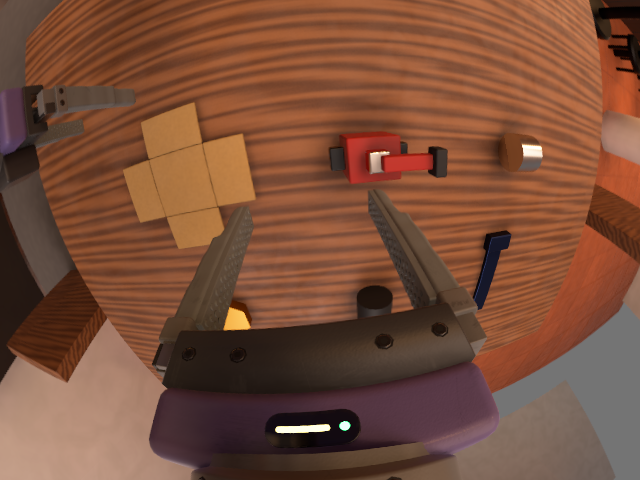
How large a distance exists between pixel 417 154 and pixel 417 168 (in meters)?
0.012

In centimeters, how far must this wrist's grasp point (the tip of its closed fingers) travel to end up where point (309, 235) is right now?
14.8

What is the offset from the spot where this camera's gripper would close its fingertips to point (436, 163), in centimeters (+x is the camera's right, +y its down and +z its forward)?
(10.7, -4.4, 2.1)

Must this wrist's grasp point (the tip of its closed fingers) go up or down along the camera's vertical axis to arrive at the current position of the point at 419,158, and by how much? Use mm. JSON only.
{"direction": "up", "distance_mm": 48}

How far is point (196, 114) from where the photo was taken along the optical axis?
0.750 feet

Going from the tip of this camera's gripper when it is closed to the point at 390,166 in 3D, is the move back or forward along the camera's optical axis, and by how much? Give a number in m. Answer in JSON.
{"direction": "forward", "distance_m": 0.028}

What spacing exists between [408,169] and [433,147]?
0.103 ft

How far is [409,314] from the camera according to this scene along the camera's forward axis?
0.202 feet

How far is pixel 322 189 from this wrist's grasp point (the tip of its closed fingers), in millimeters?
126

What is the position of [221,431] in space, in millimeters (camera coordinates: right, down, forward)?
(-21, 40, 38)

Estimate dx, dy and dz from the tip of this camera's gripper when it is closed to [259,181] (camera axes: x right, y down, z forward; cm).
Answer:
(-6.3, -4.7, 11.0)

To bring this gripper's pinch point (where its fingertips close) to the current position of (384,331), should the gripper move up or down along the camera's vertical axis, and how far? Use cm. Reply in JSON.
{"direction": "down", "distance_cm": 4.5}

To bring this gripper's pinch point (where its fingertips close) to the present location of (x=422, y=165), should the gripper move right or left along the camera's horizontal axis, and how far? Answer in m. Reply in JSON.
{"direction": "right", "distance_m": 0.096}

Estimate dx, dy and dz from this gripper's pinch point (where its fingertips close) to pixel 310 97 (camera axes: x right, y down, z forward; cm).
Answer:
(-0.3, -13.1, 6.8)

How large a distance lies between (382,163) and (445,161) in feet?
0.184

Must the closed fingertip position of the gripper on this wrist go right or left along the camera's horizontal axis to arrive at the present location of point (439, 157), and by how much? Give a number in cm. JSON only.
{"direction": "right", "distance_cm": 10.8}

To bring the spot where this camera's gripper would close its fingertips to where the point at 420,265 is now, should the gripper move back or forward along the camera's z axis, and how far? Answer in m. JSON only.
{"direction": "back", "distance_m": 0.074}

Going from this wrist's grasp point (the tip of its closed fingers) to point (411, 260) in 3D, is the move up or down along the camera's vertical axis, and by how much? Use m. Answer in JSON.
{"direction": "down", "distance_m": 0.030}

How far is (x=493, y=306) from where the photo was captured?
1.354 ft

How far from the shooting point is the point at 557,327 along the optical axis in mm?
1986
